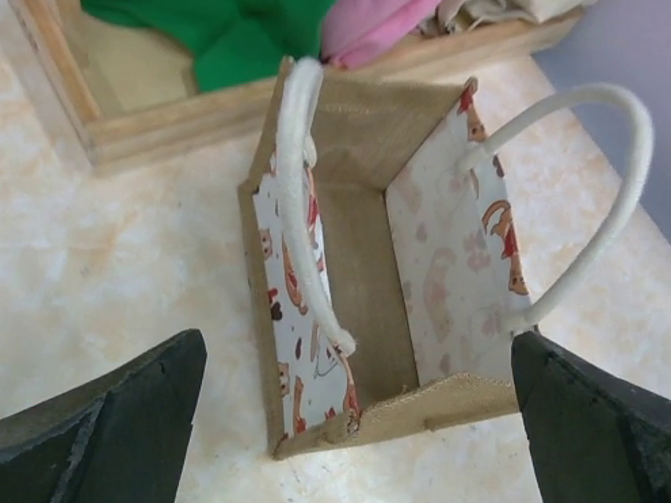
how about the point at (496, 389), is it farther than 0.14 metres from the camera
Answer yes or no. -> yes
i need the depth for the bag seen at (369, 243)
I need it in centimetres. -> Roughly 46.2 centimetres.
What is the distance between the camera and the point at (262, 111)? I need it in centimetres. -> It's about 44.6 centimetres away.
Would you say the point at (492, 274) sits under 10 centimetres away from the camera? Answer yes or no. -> no
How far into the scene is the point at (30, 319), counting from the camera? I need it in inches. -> Close to 14.1 inches.
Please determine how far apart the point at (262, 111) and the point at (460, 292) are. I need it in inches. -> Roughly 8.6 inches in a straight line.
